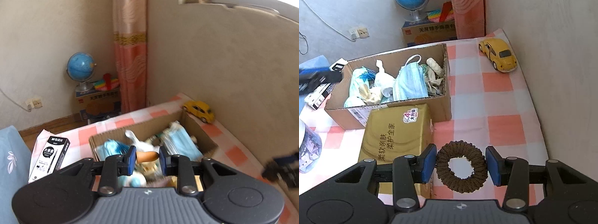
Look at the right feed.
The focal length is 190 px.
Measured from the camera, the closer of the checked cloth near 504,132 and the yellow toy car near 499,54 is the checked cloth.
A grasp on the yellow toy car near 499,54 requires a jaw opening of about 5.1 centimetres.
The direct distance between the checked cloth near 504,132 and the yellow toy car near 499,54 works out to 16.4 centimetres.
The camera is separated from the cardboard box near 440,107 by 28.2 centimetres.
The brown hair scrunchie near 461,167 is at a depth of 25.6 centimetres.
